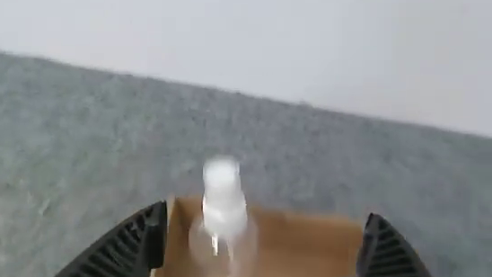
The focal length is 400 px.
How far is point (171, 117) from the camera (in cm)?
41.9
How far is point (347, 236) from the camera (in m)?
0.29
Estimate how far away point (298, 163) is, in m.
0.38
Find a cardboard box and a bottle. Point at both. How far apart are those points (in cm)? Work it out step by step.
Cardboard box: pixel (307, 253), depth ≈ 31.6 cm
Bottle: pixel (224, 235), depth ≈ 21.0 cm
Gap in the image plane ≈ 7.9 cm
Depth gap = 31.6 - 21.0 = 10.6 cm
Straight-line distance = sqrt(gap in the image plane^2 + depth gap^2) = sqrt(7.9^2 + 10.6^2) = 13.2 cm
